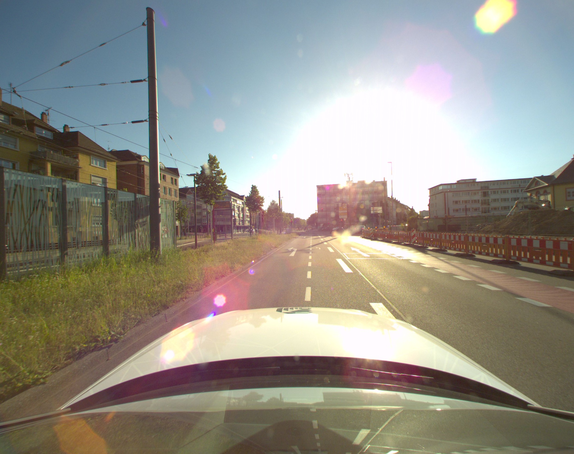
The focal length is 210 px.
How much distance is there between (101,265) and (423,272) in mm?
10187

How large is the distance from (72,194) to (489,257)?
640 inches

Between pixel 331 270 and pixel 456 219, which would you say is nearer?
pixel 331 270

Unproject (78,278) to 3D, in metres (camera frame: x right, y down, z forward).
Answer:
(-5.09, 1.26, 5.14)

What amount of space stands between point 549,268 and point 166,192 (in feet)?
209

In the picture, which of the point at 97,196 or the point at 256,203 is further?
the point at 256,203

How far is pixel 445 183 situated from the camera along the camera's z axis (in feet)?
256

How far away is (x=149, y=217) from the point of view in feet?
30.5

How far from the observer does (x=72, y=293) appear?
4280 mm

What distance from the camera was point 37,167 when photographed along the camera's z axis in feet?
98.5

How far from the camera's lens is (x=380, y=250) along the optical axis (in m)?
13.5

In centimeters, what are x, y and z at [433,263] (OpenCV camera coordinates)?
(584, 152, 878)

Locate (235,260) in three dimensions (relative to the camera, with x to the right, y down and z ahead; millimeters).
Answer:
(-2169, 1360, 8455)

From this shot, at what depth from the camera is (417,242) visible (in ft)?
53.1

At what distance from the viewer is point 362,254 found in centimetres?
1171

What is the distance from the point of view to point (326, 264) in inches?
346

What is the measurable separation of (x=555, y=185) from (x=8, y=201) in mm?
74702

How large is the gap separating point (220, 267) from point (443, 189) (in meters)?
93.1

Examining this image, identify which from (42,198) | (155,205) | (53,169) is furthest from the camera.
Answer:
(53,169)

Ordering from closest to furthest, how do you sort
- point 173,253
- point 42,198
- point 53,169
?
point 42,198 → point 173,253 → point 53,169

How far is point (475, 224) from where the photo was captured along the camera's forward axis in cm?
2656

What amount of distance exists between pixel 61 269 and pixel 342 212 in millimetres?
49301

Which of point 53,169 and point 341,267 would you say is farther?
point 53,169
